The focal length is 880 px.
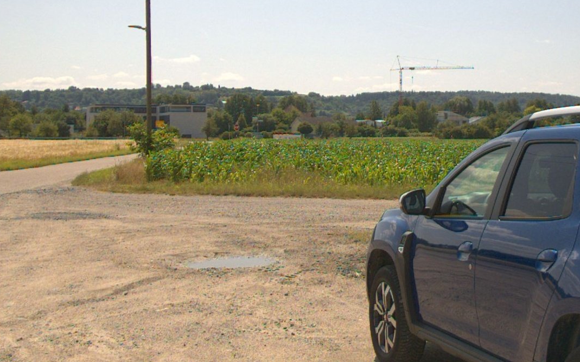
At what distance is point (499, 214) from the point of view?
4.77m

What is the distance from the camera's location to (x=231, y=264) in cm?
1112

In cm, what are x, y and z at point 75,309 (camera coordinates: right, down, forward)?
(-190, 109, 813)

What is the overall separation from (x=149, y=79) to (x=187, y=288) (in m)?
33.1

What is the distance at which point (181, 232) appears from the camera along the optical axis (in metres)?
14.0

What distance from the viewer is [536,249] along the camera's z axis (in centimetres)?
434

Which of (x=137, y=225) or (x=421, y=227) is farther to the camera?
(x=137, y=225)

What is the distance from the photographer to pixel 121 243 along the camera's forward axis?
12799 mm

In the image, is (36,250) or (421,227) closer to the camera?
(421,227)

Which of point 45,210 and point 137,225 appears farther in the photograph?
point 45,210

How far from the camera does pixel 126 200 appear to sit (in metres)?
20.5

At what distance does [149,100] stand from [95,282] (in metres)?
32.5

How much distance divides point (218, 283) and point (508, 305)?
208 inches

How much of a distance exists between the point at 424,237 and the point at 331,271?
4.45m

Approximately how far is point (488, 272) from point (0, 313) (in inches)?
197

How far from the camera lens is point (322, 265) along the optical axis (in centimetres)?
1052

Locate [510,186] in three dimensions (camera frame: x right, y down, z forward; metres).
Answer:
(1.17, 0.03, 4.61)

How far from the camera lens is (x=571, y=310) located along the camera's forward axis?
3.83m

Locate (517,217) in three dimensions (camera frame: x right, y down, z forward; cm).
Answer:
(120, 18, 455)

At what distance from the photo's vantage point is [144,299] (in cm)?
865

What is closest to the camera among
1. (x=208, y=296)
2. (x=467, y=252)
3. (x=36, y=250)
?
(x=467, y=252)

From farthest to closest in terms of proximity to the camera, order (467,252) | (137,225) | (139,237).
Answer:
(137,225) > (139,237) > (467,252)

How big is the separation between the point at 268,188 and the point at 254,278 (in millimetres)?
11365
